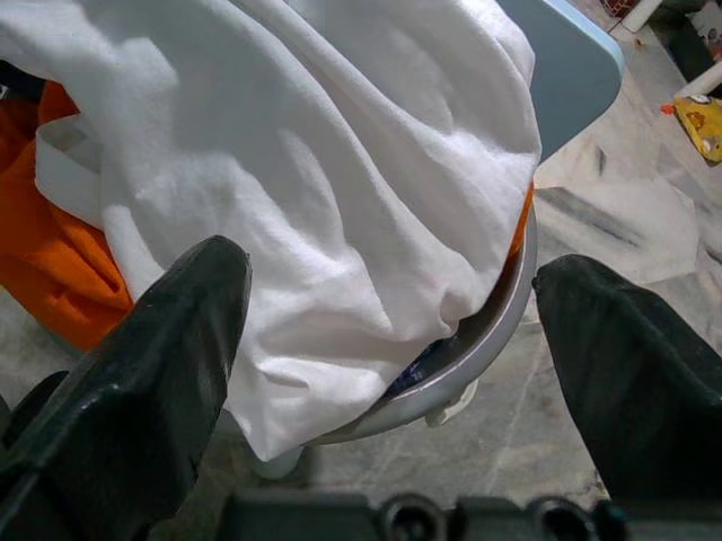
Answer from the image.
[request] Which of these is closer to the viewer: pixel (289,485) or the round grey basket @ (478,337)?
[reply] The round grey basket @ (478,337), it seems.
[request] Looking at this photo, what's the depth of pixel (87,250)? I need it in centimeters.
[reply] 19.3 cm or so.
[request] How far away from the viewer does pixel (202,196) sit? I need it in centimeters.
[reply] Approximately 17.2 cm.
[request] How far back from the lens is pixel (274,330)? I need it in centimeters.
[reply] Approximately 17.7 cm.
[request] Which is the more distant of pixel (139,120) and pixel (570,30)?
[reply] That would be pixel (570,30).
